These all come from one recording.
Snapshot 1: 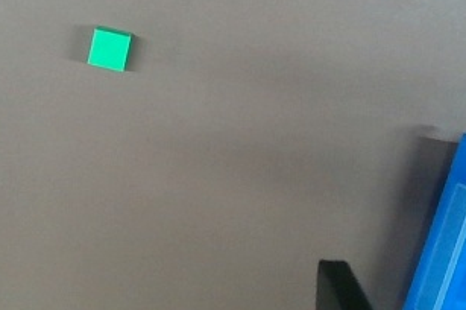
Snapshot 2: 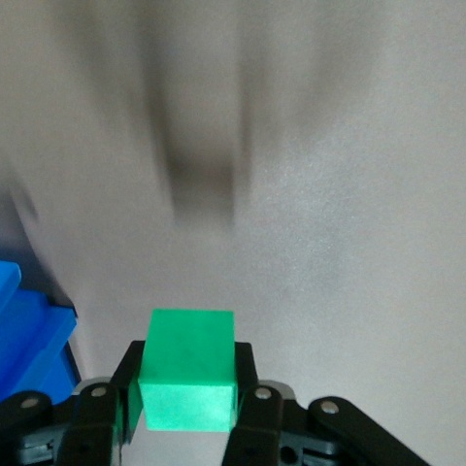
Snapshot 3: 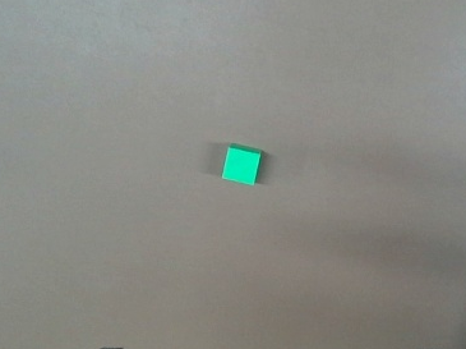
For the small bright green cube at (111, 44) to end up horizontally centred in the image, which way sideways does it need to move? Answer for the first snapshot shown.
right
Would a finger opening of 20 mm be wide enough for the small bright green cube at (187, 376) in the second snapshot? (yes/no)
no
